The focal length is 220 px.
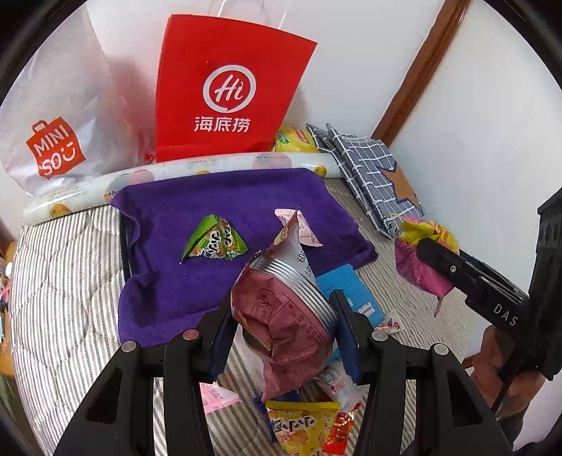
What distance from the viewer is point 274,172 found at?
37.0 cm

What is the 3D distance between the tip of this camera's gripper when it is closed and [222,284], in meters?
0.136

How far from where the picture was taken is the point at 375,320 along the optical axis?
0.219 meters

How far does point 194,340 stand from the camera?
68 mm

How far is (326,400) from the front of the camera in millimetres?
182

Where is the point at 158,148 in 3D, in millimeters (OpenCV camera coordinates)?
(-210, -150, 290)

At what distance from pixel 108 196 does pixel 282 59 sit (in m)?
0.331

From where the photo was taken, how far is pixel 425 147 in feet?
1.810

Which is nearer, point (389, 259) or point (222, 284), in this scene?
point (222, 284)

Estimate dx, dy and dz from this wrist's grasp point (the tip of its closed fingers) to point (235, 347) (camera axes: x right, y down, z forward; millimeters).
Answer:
(-53, 81, 76)

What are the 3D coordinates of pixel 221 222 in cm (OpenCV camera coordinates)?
(-7.4, -2.0, 24.3)

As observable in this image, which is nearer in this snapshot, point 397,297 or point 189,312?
point 189,312

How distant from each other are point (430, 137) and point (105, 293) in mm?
853

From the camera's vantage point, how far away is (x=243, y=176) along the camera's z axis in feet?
1.119

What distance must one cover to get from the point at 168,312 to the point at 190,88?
0.301 m

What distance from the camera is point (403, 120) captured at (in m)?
0.581

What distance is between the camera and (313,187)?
393 mm

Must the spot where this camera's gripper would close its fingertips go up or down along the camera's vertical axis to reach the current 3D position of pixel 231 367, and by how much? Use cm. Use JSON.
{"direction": "down", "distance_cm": 9.9}

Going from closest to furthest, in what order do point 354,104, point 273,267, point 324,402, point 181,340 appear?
point 181,340 < point 273,267 < point 324,402 < point 354,104

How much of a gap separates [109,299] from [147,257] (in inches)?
2.90

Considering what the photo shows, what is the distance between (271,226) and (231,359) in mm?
196

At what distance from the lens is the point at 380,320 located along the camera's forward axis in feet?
0.735

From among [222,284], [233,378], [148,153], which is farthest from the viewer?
[148,153]

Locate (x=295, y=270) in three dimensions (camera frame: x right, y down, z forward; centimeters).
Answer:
(0.4, 1.3, 9.0)

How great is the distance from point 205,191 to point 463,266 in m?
0.335

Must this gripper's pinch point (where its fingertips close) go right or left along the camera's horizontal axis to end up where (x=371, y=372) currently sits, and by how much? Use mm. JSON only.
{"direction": "right", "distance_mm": 29}

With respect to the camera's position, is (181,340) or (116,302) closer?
(181,340)
